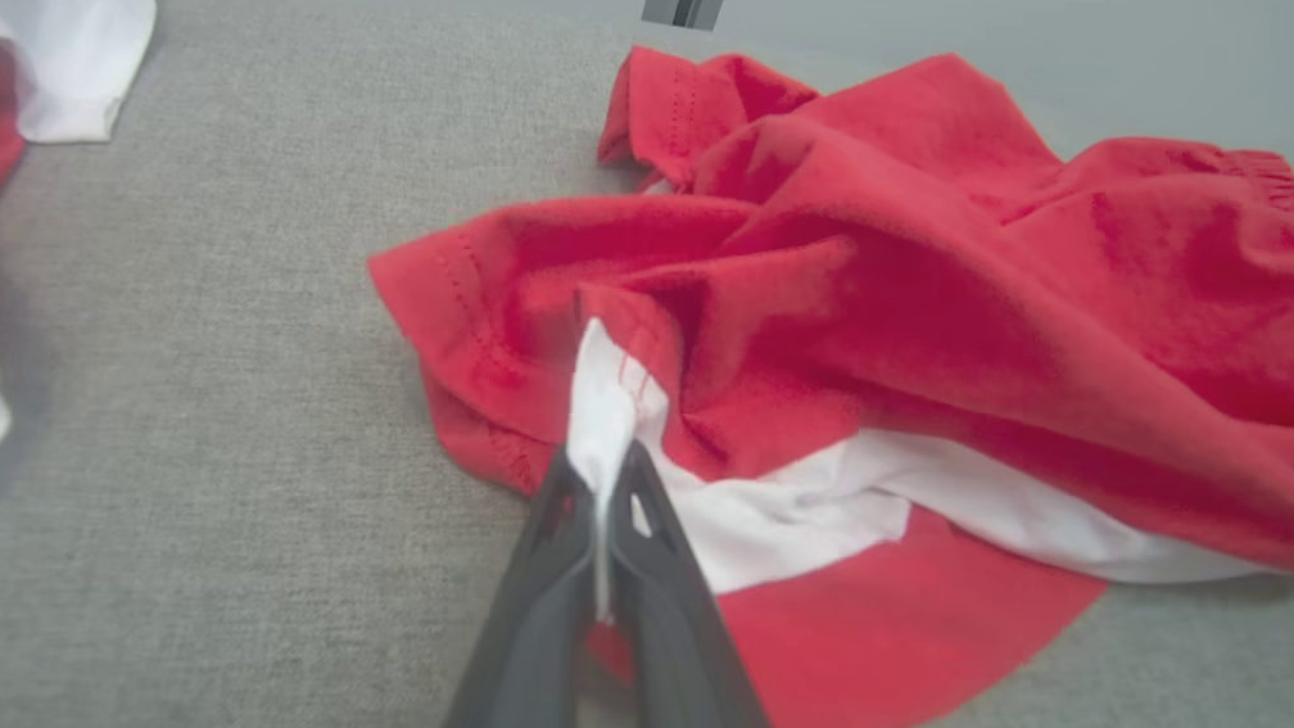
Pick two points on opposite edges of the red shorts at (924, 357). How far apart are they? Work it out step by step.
True span ≈ 15.3 cm
Edge pixels: (837, 92), (1024, 660)
Span in pixels = sqrt((1024 - 837)^2 + (660 - 92)^2) = 598 px
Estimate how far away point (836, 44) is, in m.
0.60
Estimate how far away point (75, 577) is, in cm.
10.7
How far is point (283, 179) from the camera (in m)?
0.17
